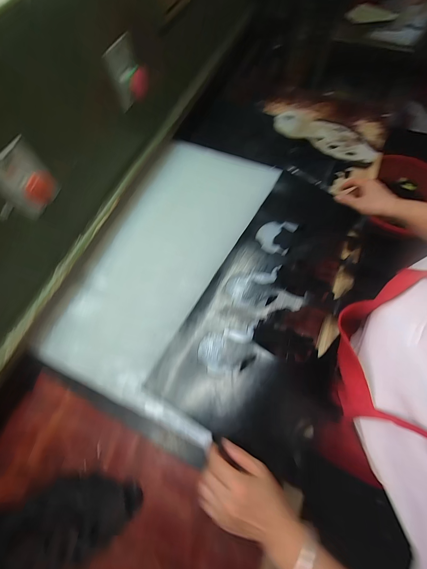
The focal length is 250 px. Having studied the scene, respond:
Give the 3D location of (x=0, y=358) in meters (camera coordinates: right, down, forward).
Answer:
(-0.339, 0.117, 0.401)

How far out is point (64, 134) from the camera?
0.479 metres

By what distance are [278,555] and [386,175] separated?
128.4cm

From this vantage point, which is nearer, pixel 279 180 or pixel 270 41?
pixel 279 180

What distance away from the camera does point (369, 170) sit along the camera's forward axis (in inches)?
25.01

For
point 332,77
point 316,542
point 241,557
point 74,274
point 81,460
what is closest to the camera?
point 316,542

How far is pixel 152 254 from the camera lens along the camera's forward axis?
55.0cm

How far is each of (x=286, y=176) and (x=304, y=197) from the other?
7.4 centimetres

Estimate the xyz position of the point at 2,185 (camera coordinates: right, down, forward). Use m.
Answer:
(-0.280, -0.130, 0.332)

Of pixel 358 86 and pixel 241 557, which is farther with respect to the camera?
pixel 358 86

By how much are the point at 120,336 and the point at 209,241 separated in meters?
0.279

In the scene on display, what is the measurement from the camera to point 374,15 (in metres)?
1.106

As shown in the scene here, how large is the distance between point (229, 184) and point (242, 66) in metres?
0.440

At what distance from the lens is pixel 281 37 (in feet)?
3.189

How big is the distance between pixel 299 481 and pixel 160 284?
559mm

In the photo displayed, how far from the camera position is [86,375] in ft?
1.440

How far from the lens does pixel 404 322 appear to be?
0.274m

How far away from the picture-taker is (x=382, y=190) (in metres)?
0.491

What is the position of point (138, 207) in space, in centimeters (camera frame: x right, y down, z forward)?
(-16.8, -17.4, 56.5)

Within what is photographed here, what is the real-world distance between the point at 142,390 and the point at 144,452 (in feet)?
0.386

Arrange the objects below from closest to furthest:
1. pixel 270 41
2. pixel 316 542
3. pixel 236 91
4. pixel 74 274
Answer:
pixel 316 542, pixel 74 274, pixel 236 91, pixel 270 41

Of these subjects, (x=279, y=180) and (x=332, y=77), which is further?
(x=332, y=77)

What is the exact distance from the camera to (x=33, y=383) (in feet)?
1.618
